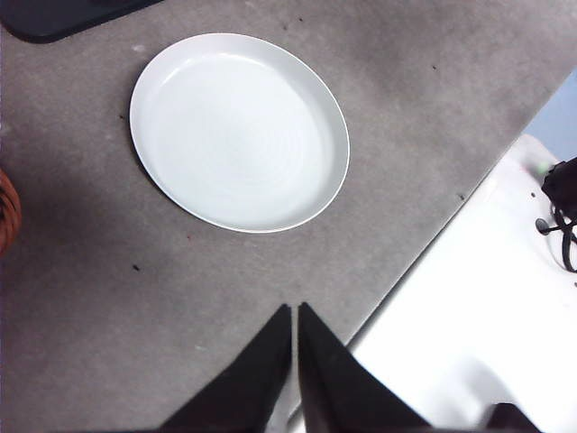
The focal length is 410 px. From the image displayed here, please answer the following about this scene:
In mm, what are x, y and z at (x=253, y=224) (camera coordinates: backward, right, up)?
(-333, -34, -6)

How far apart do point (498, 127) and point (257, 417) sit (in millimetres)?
502

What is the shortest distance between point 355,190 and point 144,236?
0.19m

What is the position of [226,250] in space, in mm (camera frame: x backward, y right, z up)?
(-323, -54, -26)

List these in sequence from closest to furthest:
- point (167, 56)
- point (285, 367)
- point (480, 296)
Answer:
point (285, 367)
point (167, 56)
point (480, 296)

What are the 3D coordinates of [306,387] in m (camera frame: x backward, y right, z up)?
(-0.099, 0.003, -0.041)

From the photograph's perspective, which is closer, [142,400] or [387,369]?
[142,400]

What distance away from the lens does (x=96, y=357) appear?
26.9 cm

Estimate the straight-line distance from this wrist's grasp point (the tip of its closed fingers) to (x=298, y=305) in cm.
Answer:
21.1

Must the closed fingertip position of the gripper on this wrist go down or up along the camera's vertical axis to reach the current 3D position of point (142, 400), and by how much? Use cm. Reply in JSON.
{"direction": "down", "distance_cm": 9.1}

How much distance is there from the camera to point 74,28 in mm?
333

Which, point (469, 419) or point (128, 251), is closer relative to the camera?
point (128, 251)

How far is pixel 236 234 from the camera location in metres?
0.33

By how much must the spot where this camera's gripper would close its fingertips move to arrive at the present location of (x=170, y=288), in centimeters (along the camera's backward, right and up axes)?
(-17.6, -9.2, -2.2)

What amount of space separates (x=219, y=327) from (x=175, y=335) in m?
0.03

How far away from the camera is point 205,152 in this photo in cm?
34.0

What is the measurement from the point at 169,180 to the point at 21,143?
0.10 meters

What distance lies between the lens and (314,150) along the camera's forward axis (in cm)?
38.0

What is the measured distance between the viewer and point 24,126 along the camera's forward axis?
0.983 feet

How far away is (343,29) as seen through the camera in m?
0.45

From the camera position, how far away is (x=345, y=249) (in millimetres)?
362

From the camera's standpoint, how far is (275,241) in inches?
13.41

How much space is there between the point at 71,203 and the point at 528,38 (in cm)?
60.7

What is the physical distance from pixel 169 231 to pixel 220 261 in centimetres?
4.4

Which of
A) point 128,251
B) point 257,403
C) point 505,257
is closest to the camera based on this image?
point 257,403

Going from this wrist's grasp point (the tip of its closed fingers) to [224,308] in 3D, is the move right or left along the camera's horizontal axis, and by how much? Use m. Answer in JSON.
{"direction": "left", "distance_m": 0.055}

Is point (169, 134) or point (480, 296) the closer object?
point (169, 134)
